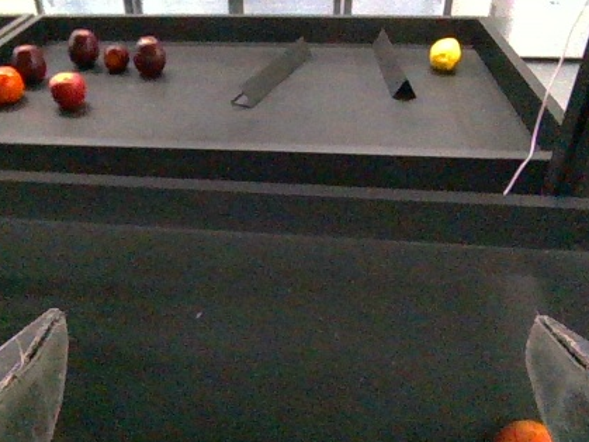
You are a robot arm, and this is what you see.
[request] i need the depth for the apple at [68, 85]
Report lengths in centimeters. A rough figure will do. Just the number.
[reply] 116
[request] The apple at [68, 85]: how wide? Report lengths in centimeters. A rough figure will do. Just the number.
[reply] 7
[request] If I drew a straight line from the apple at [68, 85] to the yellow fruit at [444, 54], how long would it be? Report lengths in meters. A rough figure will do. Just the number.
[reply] 0.84
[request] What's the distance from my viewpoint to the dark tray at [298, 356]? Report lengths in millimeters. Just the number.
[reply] 621
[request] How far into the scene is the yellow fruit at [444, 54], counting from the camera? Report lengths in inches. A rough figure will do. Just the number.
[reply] 51
